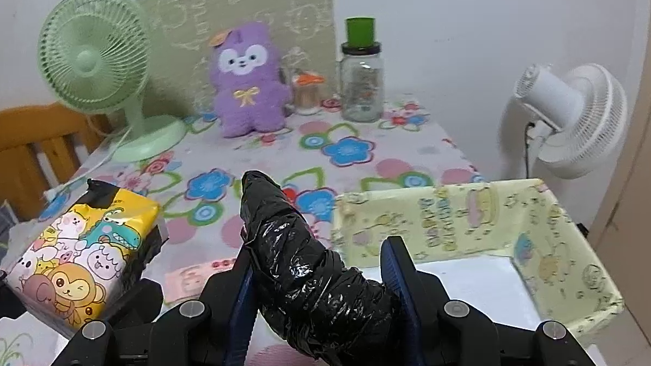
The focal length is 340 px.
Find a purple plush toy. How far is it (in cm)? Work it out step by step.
Position in the image: (251, 98)
Edge pixels: (212, 83), (279, 74)
Apparent size = √((279 − 212)² + (83 − 74)²) = 68 px
True size ≈ 12.6 cm
Depth = focal length × true size / apparent size = 340 × 12.6 / 68 = 63.0 cm
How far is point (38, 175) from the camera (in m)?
0.705
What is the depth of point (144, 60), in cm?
46.5
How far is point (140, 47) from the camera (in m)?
0.449
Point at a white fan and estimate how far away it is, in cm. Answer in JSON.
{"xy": [578, 110], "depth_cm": 57.8}
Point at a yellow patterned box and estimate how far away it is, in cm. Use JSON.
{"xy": [518, 220], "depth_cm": 27.9}
